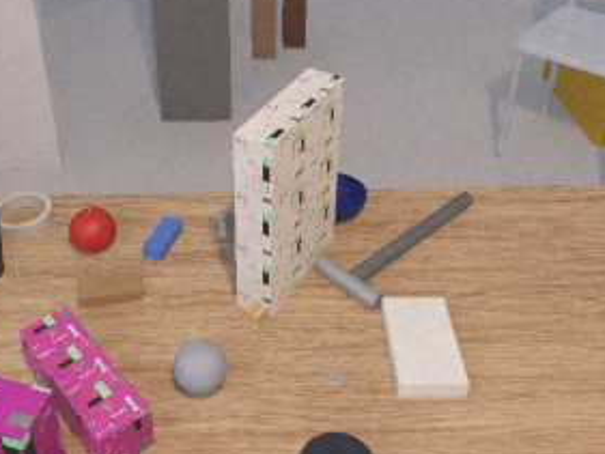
**i need the depth for the spot at (22, 407)
In inches, please. Roughly is fine. Don't use digits.**
Thirty-one inches.

**Range to the spot at (453, 351)? In inches, please. Roughly is fine. Don't use digits.**
Thirty-nine inches.

**Give me the range from the camera to the spot at (414, 229). In inches, please. Roughly is fine. Don't use digits.**
Forty-six inches.

**Give me the range from the camera to the box located at (423, 347). In inches, please. Roughly is fine. Don't use digits.**
Thirty-nine inches.

**Quick one: depth of the spot at (276, 100)? In inches, please. Roughly is fine. Don't use digits.**
Thirty-seven inches.

**closest to cam between the spot at (250, 9) and the spot at (37, 341)?**
The spot at (37, 341).

**Estimate the distance that separates the box located at (423, 347) and the spot at (44, 211). In inches, please. Roughly is fine. Don't use digits.**
Twenty-four inches.

